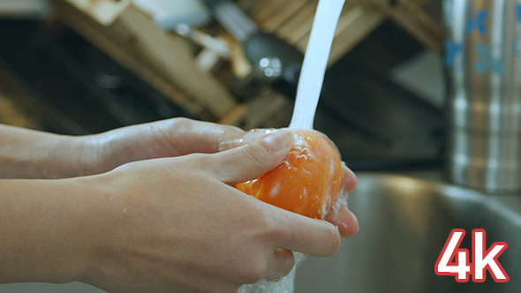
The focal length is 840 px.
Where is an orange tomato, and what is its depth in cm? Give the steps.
Location: (302, 177)
Endpoints: (262, 200), (339, 154)
Apparent size = √((339 − 262)² + (200 − 154)²) = 90 px
True size ≈ 5.4 cm
Depth = focal length × true size / apparent size = 840 × 5.4 / 90 = 50.4 cm
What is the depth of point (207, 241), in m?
0.44
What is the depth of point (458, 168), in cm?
69.8
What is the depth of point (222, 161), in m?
0.46
